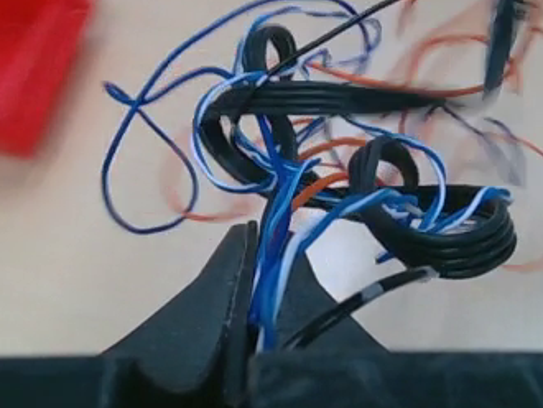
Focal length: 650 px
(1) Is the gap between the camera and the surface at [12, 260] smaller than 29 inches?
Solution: yes
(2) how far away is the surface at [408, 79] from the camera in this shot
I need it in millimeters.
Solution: 405 millimeters
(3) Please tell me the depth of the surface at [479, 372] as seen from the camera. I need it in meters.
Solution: 0.033 meters
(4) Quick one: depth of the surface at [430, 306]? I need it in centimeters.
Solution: 34.3 centimeters
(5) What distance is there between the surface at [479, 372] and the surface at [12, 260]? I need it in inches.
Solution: 14.8 inches
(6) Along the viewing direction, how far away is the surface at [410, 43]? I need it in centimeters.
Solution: 41.6 centimeters
